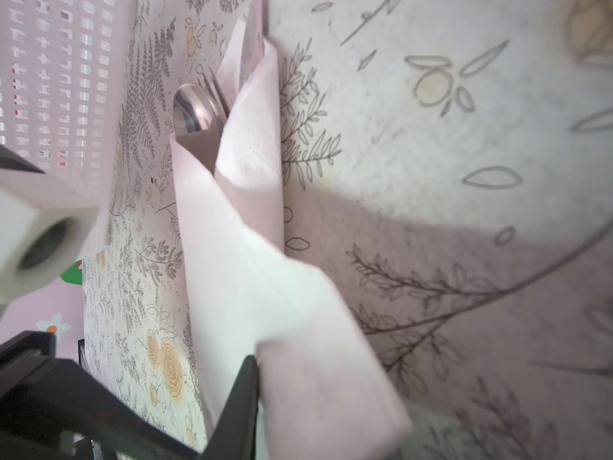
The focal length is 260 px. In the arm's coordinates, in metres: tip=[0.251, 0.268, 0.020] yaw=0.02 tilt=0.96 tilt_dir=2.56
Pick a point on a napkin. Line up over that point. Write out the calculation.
Napkin: pixel (308, 396)
Spot straight below the gripper: (267, 371)
Error right in the image ~ 0.020 m
Error up in the image ~ 0.001 m
Image right, in the arm's axes = (cos(yaw), sin(yaw)) = (cos(0.02), sin(0.02)) = (1.000, 0.020)
Image up, in the arm's axes = (-sin(yaw), cos(yaw)) = (-0.020, 1.000)
Move = error right * image right + error up * image up = 0.020 * (1.000, 0.020) + 0.001 * (-0.020, 1.000) = (0.020, 0.001) m
New position = tip + move = (0.251, 0.268) + (0.020, 0.001) = (0.271, 0.269) m
Distance to move = sqrt(0.020**2 + 0.001**2) = 0.02002 m
Lined up before the move (within 0.02 m)? 0.02002 >= 0.02, so no
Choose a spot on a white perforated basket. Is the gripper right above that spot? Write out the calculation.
White perforated basket: pixel (35, 55)
Spot straight below the gripper: (267, 371)
Error right in the image ~ -0.188 m
Error up in the image ~ 0.171 m
Image right, in the arm's axes = (cos(yaw), sin(yaw)) = (cos(0.02), sin(0.02)) = (1.000, 0.020)
Image up, in the arm's axes = (-sin(yaw), cos(yaw)) = (-0.020, 1.000)
Move = error right * image right + error up * image up = -0.188 * (1.000, 0.020) + 0.171 * (-0.020, 1.000) = (-0.191, 0.167) m
New position = tip + move = (0.251, 0.268) + (-0.191, 0.167) = (0.060, 0.435) m
Distance to move = sqrt((-0.191)**2 + 0.167**2) = 0.254 m
Lined up (within 0.02 m)? 0.254 >= 0.02, so no
